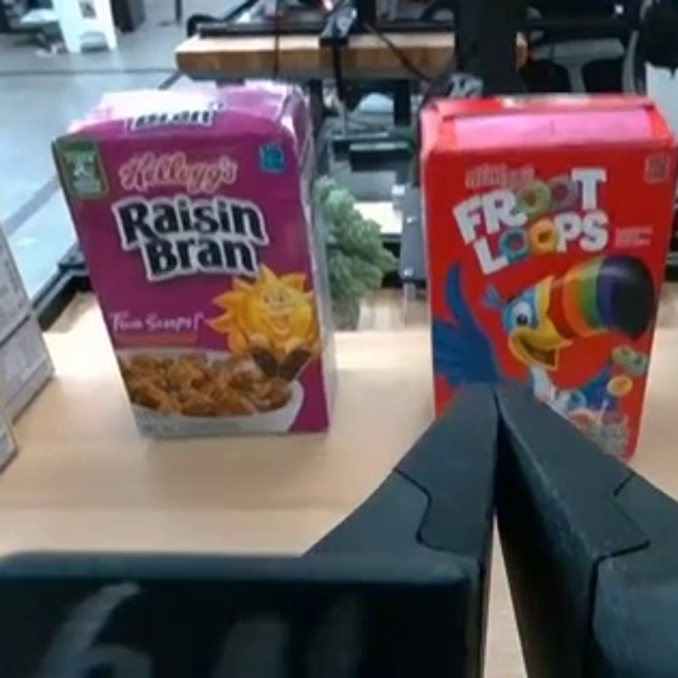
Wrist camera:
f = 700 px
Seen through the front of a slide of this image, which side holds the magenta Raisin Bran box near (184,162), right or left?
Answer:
left
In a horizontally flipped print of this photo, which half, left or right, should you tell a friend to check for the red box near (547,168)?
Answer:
left
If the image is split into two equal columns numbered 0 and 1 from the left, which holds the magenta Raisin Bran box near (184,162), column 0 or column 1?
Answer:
column 0
